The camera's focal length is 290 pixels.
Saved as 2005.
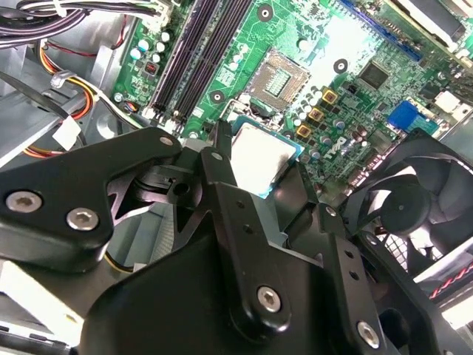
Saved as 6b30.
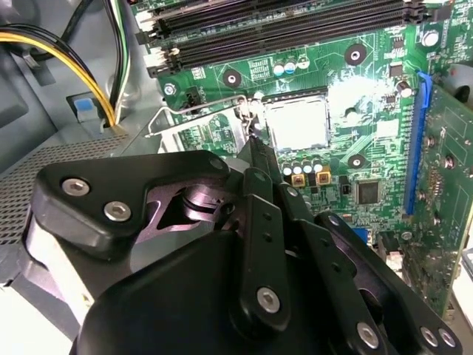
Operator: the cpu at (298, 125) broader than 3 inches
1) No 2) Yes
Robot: 1)
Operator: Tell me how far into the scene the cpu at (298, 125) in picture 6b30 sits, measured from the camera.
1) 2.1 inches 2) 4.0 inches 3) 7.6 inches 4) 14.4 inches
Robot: 3)
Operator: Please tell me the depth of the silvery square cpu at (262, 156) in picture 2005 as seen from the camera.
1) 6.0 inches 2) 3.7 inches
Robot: 1)
